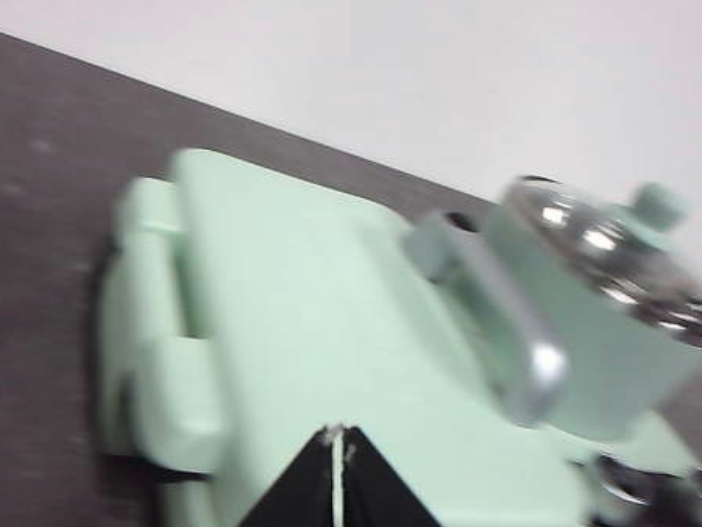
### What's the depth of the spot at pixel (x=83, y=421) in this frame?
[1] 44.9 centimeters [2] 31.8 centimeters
2

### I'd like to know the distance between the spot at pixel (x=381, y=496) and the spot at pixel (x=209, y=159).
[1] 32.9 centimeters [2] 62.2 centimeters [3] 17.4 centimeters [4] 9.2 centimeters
1

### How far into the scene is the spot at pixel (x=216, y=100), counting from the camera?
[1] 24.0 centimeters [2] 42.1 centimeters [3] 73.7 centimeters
3

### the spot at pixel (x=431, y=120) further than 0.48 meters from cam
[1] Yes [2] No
1

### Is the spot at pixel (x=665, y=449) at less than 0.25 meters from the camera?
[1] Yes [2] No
2

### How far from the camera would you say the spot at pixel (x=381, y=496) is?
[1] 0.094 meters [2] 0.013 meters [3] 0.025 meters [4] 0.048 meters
1

